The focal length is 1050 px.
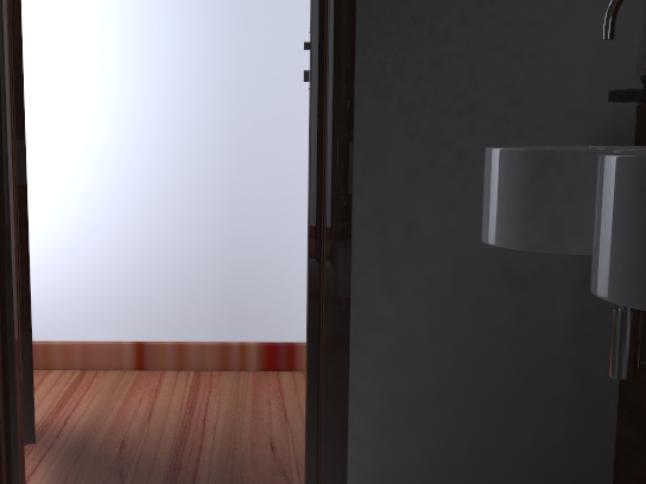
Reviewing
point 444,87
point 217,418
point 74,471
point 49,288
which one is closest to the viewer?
point 444,87

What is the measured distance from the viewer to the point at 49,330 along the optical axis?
3913mm

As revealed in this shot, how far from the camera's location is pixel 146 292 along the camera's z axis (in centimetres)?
392

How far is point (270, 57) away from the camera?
12.7 ft

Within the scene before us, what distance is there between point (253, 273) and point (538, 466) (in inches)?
68.1

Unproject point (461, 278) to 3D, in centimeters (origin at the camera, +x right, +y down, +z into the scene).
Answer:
(30, 8, 238)

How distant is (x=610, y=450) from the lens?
2.44 meters

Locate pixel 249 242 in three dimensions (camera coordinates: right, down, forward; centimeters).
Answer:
(-27, 0, 393)

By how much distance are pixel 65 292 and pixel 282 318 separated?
823 mm

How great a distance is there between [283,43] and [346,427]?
1870mm

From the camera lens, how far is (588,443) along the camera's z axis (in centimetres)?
243

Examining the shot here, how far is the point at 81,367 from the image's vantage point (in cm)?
391

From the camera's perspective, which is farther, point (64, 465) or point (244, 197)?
point (244, 197)

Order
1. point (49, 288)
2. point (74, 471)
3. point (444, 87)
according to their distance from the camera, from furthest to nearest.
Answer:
point (49, 288), point (74, 471), point (444, 87)

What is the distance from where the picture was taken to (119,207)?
388cm

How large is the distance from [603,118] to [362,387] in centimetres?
78

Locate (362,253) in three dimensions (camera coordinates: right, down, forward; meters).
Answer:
(0.09, 0.03, 2.36)

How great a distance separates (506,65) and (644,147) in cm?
40

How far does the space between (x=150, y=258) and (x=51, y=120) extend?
0.62 metres

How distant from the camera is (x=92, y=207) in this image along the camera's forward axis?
12.7 ft

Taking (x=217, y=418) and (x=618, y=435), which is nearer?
(x=618, y=435)

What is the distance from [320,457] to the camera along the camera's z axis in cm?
242

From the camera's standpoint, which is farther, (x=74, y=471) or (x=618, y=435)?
(x=74, y=471)
